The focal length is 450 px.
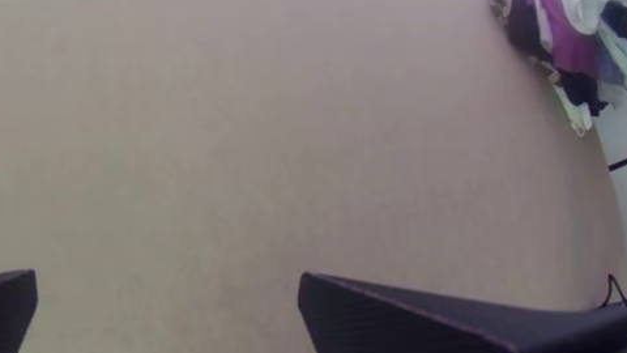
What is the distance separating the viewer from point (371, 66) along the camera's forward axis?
1.501 feet

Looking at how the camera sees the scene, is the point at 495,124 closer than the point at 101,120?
No

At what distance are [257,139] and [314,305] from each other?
0.263 metres

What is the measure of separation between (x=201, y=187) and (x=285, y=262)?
0.086 metres

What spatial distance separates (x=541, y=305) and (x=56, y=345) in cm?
54.1

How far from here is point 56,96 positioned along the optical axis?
28.3cm

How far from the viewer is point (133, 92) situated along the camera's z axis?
12.43 inches

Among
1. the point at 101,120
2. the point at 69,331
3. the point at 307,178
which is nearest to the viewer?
the point at 69,331

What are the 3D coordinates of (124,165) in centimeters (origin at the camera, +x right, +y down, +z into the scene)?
(-13.2, -0.8, 29.7)

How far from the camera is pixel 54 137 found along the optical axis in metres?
0.274

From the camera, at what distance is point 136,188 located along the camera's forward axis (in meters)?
0.296

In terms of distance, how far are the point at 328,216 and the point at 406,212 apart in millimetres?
91

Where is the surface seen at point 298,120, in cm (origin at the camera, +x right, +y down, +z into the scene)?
(-1.2, -4.7, 38.6)

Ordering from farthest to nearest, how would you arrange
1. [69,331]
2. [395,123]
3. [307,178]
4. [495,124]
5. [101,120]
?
[495,124]
[395,123]
[307,178]
[101,120]
[69,331]

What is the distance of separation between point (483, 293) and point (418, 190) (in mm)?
139

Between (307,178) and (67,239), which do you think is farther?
(307,178)

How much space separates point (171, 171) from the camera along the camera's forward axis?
31.4 centimetres

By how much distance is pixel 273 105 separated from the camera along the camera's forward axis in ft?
1.239

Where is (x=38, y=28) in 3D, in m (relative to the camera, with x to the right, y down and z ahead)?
(-0.207, -0.119, 0.289)

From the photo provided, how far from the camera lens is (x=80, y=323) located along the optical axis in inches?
9.88

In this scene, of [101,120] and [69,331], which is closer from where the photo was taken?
[69,331]

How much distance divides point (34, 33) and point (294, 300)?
0.290 m

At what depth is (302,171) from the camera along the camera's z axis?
0.372 metres
